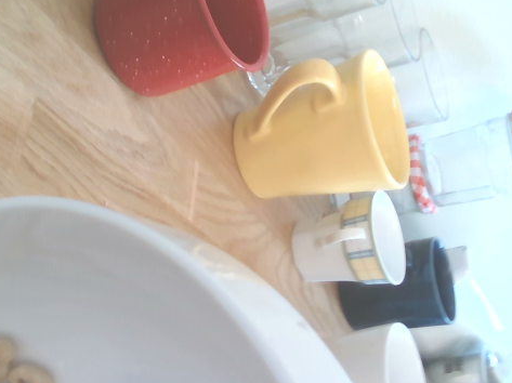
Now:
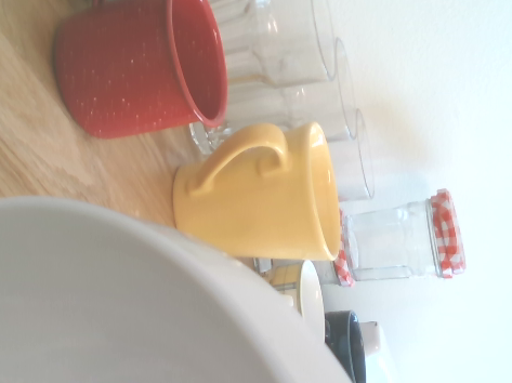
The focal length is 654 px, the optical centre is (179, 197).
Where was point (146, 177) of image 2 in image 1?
[203, 128]
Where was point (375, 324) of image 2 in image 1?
[463, 248]
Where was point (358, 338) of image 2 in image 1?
[445, 264]
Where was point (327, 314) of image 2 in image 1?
[408, 243]
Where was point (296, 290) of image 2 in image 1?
[367, 223]
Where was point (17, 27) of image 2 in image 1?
[56, 2]
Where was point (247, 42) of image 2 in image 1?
out of view
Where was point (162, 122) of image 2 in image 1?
[204, 74]
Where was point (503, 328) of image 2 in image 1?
out of view
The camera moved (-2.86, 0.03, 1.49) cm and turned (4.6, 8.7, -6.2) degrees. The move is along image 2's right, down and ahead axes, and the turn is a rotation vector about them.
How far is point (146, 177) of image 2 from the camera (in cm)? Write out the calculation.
Same point in image 1: (203, 128)
Lens distortion: small
With the camera's turn undone = (203, 128) rotated by (-4.6, -8.7, 6.2) degrees = (108, 178)
Parallax in x = 108 - 146 = -38 px
Pixels from centre = 108 - 179 = -71 px
Depth = (focal length · move right - pixels from centre · move ahead) / parallax = (654 · (-2.86) - (-71) · 1.49) / (-38) = (-1870.44 - (-105.79)) / (-38) = -1764.65 / (-38) = 46.4 cm
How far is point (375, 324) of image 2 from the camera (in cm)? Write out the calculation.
Same point in image 1: (463, 248)
Lens distortion: small
With the camera's turn undone = (463, 248) rotated by (-4.6, -8.7, 6.2) degrees = (344, 321)
Parallax in x = 344 - 375 = -31 px
Pixels from centre = 344 - 179 = 165 px
Depth = (focal length · move right - pixels from centre · move ahead) / parallax = (654 · (-2.86) - 165 · 1.49) / (-31) = (-1870.44 - 245.85) / (-31) = -2116.29 / (-31) = 68.3 cm
